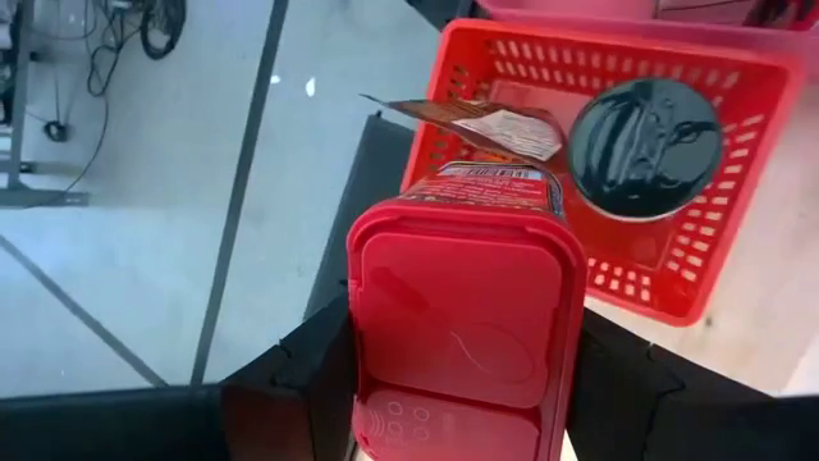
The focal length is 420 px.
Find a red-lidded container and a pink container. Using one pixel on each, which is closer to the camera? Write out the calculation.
Red-lidded container: at (467, 263), depth: about 7.2 cm
Pink container: at (791, 42), depth: about 14.9 cm
Comparison: 7.2 < 14.9
Closer to the camera: red-lidded container
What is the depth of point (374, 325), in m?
0.081
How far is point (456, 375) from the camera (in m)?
0.079
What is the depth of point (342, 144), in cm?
134.6
